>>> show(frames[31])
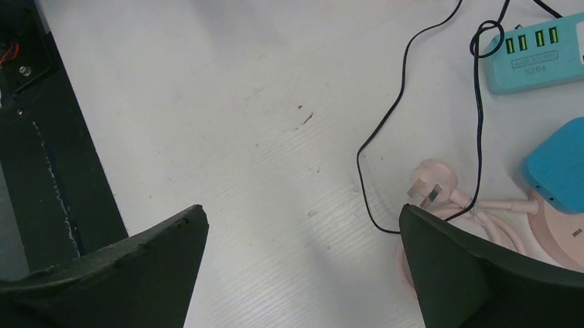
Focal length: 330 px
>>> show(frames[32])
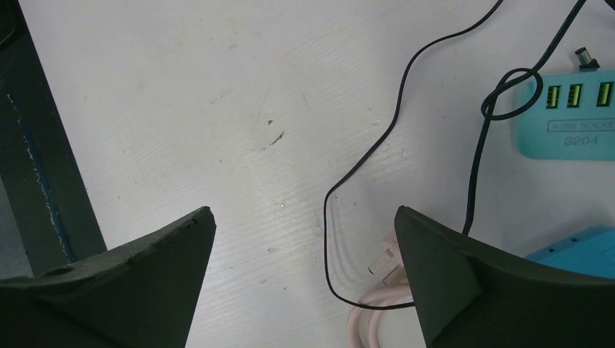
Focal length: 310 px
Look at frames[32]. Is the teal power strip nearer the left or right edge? Right.
